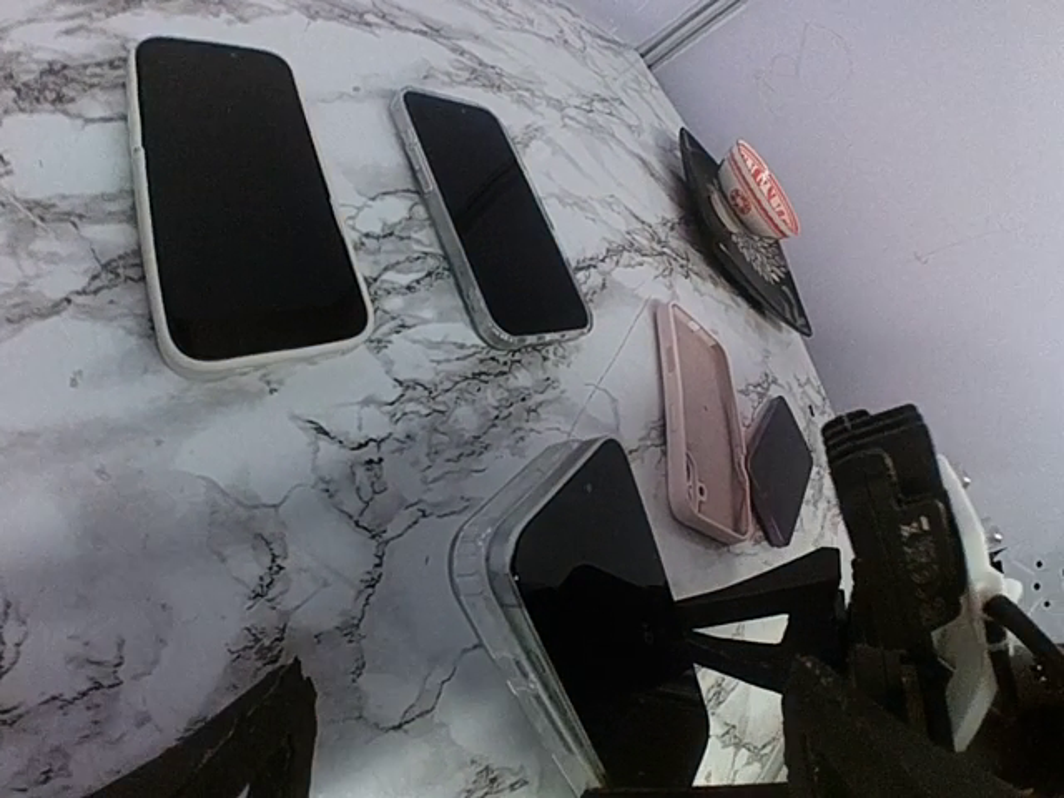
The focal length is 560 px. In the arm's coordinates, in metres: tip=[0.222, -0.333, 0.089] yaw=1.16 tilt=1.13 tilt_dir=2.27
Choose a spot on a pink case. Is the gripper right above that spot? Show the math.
Pink case: at (707, 416)
Where the gripper would land: (357, 692)
Gap right in the picture ≈ 0.210 m
Gap up in the picture ≈ 0.167 m
Picture right, in the arm's axes = (cos(yaw), sin(yaw)) = (cos(1.16), sin(1.16)) = (0.399, 0.917)
Picture up, in the arm's axes = (-sin(yaw), cos(yaw)) = (-0.917, 0.399)
Move = gap right × picture right + gap up × picture up = 0.210 × (0.399, 0.917) + 0.167 × (-0.917, 0.399) = (-0.069, 0.259) m
Goal = tip + move = (0.222, -0.333) + (-0.069, 0.259) = (0.153, -0.074) m
Distance to move = √((-0.069)² + 0.259²) = 0.268 m
Lined up (within 0.02 m)? 0.268 ≥ 0.02, so no
